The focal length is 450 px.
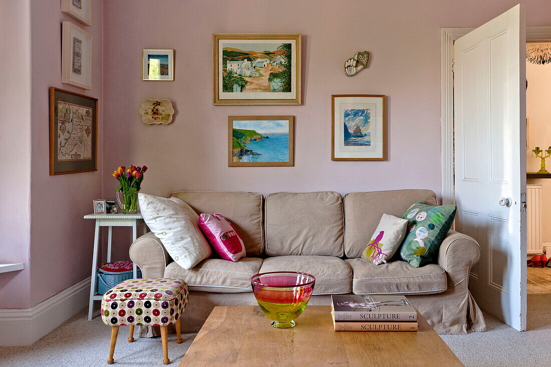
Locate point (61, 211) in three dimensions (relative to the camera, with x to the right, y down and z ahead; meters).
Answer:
(-1.48, 0.19, 3.11)

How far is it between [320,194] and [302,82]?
94 centimetres

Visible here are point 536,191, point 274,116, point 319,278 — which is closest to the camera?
point 319,278

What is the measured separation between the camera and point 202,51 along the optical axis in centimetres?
370

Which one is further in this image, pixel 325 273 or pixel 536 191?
pixel 536 191

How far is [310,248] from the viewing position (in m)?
3.35

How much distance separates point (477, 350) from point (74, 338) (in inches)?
95.4

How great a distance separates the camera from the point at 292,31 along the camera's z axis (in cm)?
369

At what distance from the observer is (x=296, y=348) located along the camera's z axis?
1.62 m

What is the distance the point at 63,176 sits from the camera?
10.3 ft

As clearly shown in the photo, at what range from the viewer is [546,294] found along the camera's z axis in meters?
3.73

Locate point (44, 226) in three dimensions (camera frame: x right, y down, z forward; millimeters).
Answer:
(-1488, 276, 2906)

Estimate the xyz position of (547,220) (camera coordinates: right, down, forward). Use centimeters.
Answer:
(314, 43, 521)

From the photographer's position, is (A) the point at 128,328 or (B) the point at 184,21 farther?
(B) the point at 184,21

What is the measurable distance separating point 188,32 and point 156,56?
12.9 inches

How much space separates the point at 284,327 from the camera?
1824mm

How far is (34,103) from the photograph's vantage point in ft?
9.16

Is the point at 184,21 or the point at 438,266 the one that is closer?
the point at 438,266

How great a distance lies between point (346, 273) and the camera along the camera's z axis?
2.80 metres

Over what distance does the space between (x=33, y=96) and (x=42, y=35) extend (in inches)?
16.3

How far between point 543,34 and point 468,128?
1065 mm

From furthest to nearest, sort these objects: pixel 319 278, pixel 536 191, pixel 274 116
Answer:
1. pixel 536 191
2. pixel 274 116
3. pixel 319 278

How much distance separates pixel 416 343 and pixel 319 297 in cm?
115
